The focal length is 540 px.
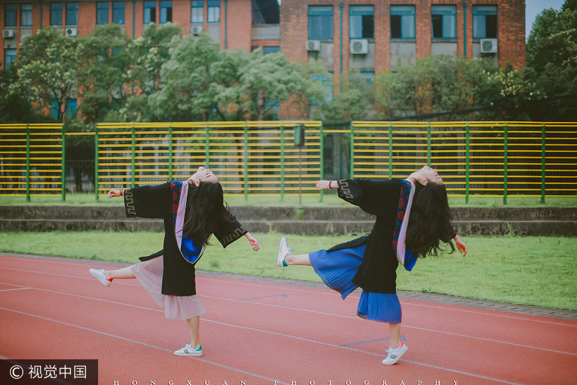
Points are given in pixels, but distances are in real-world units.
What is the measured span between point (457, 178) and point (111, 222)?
13.1 metres

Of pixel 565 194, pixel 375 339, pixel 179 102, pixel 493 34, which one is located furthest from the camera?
pixel 493 34

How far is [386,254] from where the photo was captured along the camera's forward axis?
4953mm

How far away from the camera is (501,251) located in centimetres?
1180

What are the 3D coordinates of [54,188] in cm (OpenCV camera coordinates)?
(-848, -13, 1941)

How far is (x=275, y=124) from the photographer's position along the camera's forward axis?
1914 centimetres

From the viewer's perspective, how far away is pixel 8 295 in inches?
310

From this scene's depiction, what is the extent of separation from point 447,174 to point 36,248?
49.1 ft

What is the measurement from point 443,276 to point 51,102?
31383 mm

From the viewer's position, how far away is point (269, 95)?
27672mm

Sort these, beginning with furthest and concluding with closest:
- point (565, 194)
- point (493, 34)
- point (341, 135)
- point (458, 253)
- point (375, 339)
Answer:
point (493, 34) → point (341, 135) → point (565, 194) → point (458, 253) → point (375, 339)

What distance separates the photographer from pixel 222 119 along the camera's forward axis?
29.2 metres

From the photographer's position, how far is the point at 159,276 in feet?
17.5

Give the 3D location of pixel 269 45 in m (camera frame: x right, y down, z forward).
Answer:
(-1.29, -10.03, 36.69)

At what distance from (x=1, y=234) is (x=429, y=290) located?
12.2 metres

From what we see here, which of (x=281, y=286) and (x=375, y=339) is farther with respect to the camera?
(x=281, y=286)

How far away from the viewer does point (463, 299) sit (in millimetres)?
7945

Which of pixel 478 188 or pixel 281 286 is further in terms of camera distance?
pixel 478 188

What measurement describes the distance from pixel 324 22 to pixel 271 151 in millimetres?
18475

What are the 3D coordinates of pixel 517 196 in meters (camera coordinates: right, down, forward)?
(7.58, 0.12, 17.73)

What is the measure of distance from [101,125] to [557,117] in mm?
22134

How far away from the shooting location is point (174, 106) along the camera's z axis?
28.6 meters

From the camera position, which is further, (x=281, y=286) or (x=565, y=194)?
(x=565, y=194)
